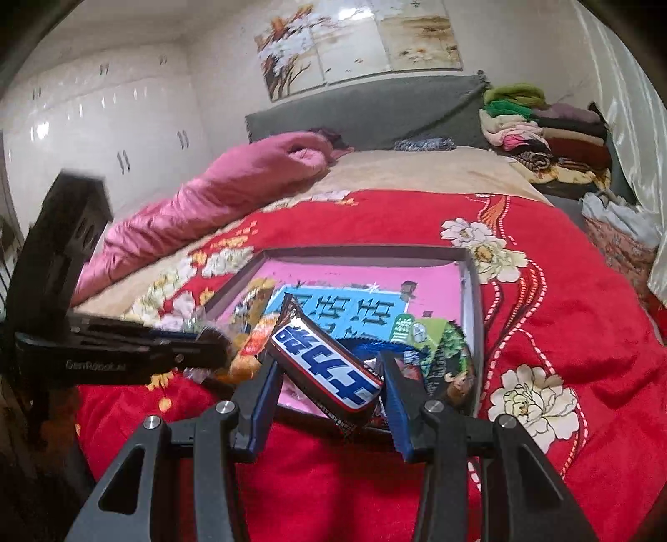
In this picture, how far from the camera is pixel [294, 177]?
=> 0.89 m
Tell me the distance from the viewpoint to pixel [385, 127].
=> 1.65 m
Check whether pixel [371, 110] lies at a greater depth than pixel [244, 259]. Reply YES or NO.
=> YES
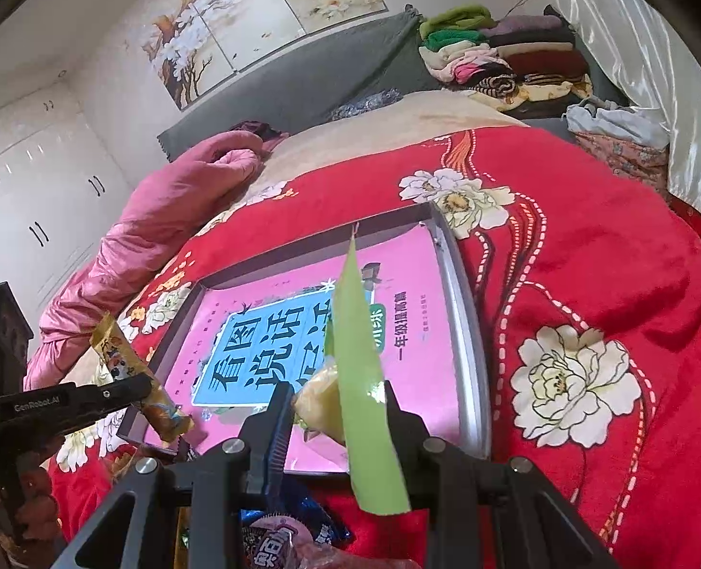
In this picture, how far from the camera is pixel [493, 203]?
=> 0.27 m
Tell me the distance from the viewpoint to pixel [334, 90].
=> 1.63 m
Check whether pixel [124, 168] lies at a greater depth than pixel [372, 543]. Reply YES or NO.
=> YES
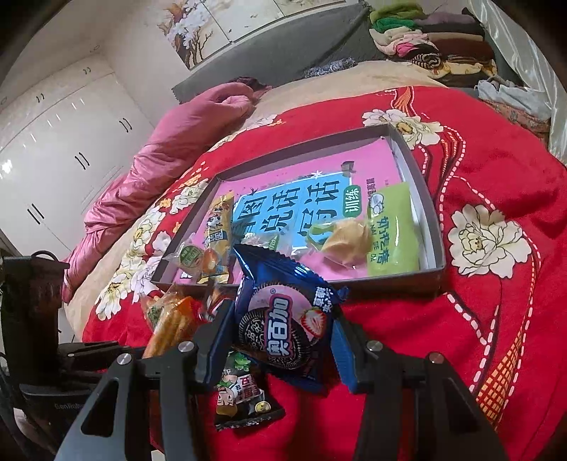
In this picture, how far from the camera is pixel [315, 333]?
=> 0.10 m
Tell me the distance from the viewpoint to pixel [279, 68].
=> 1.45 m
Check whether pixel [378, 249] lies at a greater depth than pixel [153, 228]. Reply YES or NO.
=> NO
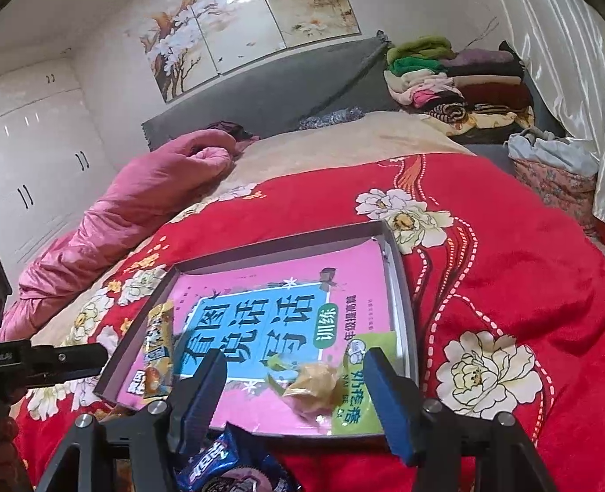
In this picture, how far from the camera is pixel [485, 363]?
=> 0.16 m
Tell me the distance from the viewpoint to pixel [271, 243].
=> 0.33 m
Check whether pixel [99, 236] lies at a greater depth than pixel [166, 407]. Reply YES or NO.
=> YES
